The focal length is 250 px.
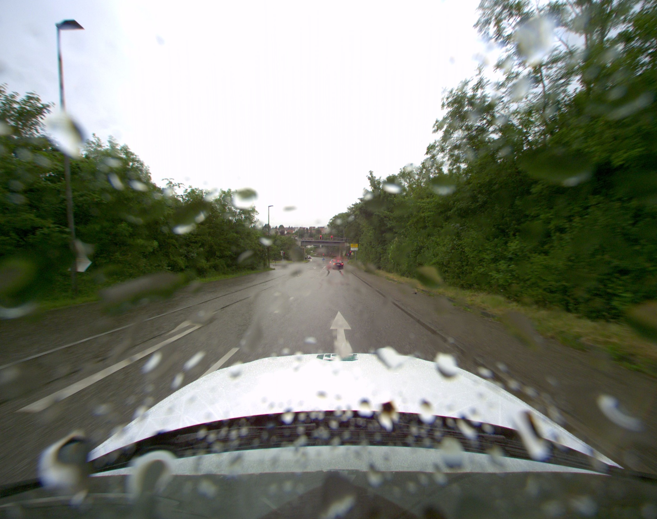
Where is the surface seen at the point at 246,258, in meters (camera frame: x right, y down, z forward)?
(-9.38, -0.13, 28.81)

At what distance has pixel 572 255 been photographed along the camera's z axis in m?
5.45

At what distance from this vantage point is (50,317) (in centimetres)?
698

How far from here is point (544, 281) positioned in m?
6.23

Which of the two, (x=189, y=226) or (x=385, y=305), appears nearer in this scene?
(x=385, y=305)

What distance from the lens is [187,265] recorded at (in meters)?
19.9

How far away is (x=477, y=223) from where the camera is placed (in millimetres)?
10593

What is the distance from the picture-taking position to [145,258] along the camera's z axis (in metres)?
15.7

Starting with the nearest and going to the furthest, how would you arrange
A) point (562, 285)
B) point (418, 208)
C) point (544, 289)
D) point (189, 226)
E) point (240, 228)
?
point (562, 285) < point (544, 289) < point (418, 208) < point (189, 226) < point (240, 228)

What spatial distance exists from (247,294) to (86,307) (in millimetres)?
5209

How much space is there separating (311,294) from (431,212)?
8.96 meters

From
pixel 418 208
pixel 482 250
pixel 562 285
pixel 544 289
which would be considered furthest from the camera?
pixel 418 208

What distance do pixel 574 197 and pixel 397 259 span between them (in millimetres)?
13958

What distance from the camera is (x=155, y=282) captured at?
13305mm

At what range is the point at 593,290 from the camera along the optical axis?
16.3 ft

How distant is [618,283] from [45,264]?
16.9m

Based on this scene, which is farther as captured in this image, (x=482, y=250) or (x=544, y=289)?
(x=482, y=250)

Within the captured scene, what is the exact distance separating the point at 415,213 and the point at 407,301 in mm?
11605

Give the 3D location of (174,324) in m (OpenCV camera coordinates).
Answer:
(-3.62, 1.51, 5.97)

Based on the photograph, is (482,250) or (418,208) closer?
(482,250)

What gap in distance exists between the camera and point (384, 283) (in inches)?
604

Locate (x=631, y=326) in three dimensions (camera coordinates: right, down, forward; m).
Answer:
(5.52, 1.21, 4.41)

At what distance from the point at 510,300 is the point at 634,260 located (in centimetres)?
320
